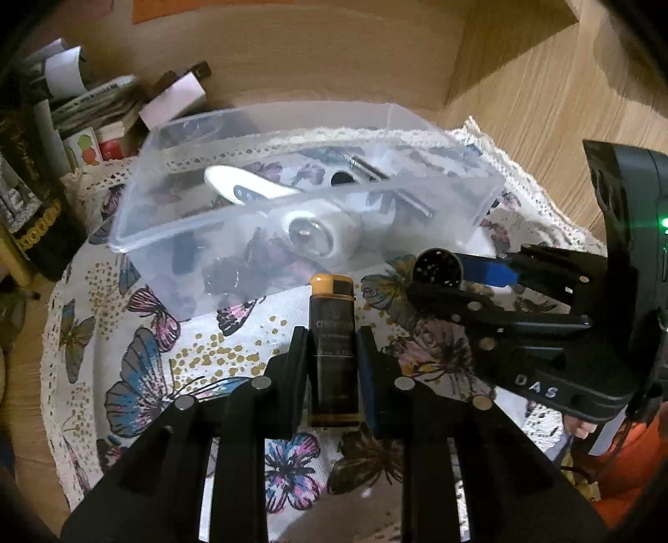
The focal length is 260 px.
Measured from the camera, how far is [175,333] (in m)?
0.130

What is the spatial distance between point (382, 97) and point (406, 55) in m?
0.093

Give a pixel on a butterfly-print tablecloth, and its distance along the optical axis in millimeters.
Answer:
(138,368), 111 millimeters

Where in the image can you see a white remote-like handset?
(246,188)

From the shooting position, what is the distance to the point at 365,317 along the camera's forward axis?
158mm

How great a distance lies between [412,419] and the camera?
0.063m

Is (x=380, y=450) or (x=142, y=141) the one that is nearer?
(x=380, y=450)

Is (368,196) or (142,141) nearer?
(368,196)

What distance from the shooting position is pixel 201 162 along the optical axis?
226 mm

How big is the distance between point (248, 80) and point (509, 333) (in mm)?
378

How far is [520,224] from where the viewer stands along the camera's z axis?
0.251 m

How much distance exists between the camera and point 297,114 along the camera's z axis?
22.1cm

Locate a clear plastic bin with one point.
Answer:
[175,233]

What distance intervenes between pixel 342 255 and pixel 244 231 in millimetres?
67

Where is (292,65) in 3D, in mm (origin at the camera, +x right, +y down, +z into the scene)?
(-58, -280, 265)

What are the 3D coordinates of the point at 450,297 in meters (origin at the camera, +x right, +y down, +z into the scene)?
(0.064, 0.015, 0.130)

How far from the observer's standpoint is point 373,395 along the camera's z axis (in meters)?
0.077

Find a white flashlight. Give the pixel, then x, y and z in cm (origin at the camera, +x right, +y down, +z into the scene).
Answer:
(317, 233), at (-0.9, -1.9, 13.0)

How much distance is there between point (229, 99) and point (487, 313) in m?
0.366

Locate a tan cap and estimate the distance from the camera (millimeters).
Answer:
[323, 285], 132 millimeters

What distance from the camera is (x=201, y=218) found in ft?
0.295

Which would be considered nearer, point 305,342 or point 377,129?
point 305,342
